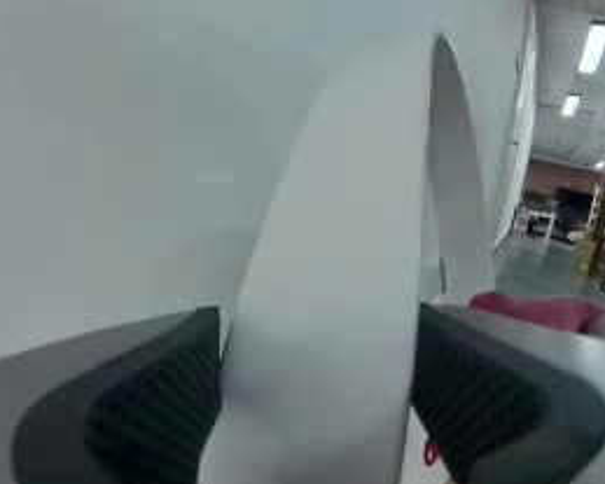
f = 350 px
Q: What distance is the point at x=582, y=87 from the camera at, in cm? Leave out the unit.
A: 346.1
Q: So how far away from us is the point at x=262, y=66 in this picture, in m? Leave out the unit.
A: 0.284
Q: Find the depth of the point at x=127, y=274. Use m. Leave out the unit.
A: 0.263
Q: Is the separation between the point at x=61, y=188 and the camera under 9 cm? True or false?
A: false
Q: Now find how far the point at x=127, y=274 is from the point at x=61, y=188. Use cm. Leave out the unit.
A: 8.7
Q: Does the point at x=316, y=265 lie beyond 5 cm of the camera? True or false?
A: true
